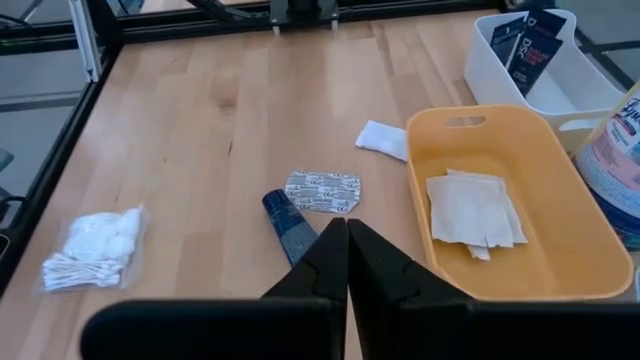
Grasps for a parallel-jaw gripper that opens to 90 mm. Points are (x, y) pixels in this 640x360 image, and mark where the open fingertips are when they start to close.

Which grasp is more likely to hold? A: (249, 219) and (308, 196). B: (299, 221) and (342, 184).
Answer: A

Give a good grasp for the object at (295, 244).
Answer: [[267, 237], [311, 213]]

